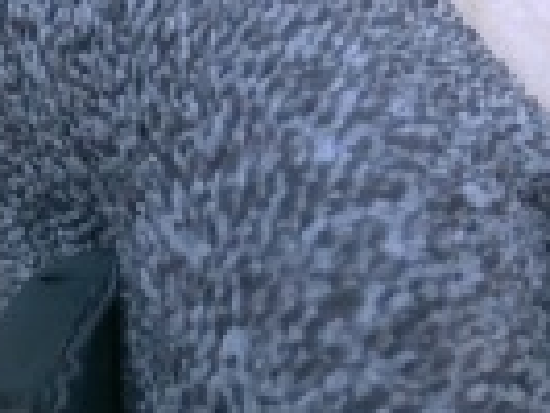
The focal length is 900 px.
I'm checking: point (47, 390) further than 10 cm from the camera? No
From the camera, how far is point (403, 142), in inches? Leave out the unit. 3
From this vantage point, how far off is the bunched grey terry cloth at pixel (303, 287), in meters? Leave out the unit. 0.07
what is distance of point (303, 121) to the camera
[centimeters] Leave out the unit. 8
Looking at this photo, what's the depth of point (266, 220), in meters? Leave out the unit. 0.08
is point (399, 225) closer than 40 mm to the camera No
